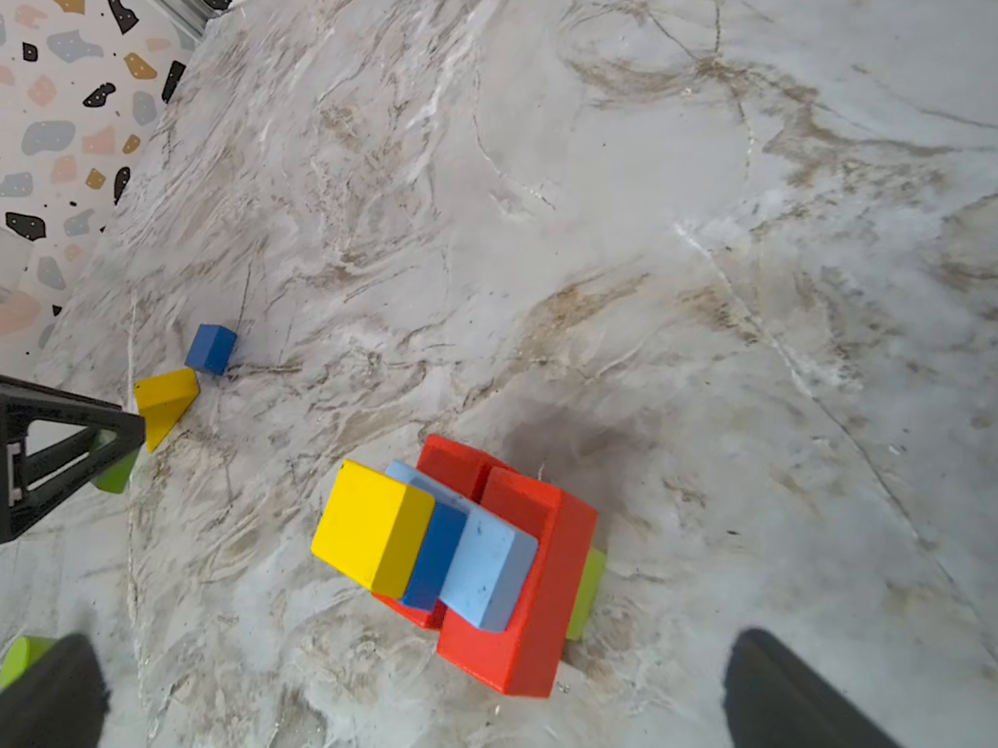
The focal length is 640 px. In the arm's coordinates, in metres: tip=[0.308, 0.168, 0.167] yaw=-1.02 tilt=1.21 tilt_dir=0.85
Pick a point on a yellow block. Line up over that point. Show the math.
Yellow block: pixel (375, 521)
Where the gripper would land: (718, 735)
Error right in the image ≈ -0.060 m
Error up in the image ≈ 0.048 m
Image right, in the arm's axes = (cos(yaw), sin(yaw)) = (cos(-1.02), sin(-1.02)) = (0.523, -0.852)
Image up, in the arm's axes = (-sin(yaw), cos(yaw)) = (0.852, 0.523)
Move = error right × image right + error up × image up = -0.060 × (0.523, -0.852) + 0.048 × (0.852, 0.523) = (0.010, 0.076) m
Goal = tip + move = (0.308, 0.168) + (0.010, 0.076) = (0.318, 0.244) m
Length of the move = √(0.010² + 0.076²) = 0.077 m
Already lined up (within 0.02 m)? 0.077 ≥ 0.02, so no
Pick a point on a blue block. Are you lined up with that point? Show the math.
Blue block: pixel (496, 553)
Where the gripper would land: (718, 735)
Error right in the image ≈ -0.036 m
Error up in the image ≈ 0.042 m
Image right, in the arm's axes = (cos(yaw), sin(yaw)) = (cos(-1.02), sin(-1.02)) = (0.523, -0.852)
Image up, in the arm's axes = (-sin(yaw), cos(yaw)) = (0.852, 0.523)
Move = error right × image right + error up × image up = -0.036 × (0.523, -0.852) + 0.042 × (0.852, 0.523) = (0.017, 0.053) m
Goal = tip + move = (0.308, 0.168) + (0.017, 0.053) = (0.325, 0.221) m
Length of the move = √(0.017² + 0.053²) = 0.056 m
Lined up (within 0.02 m)? 0.056 ≥ 0.02, so no
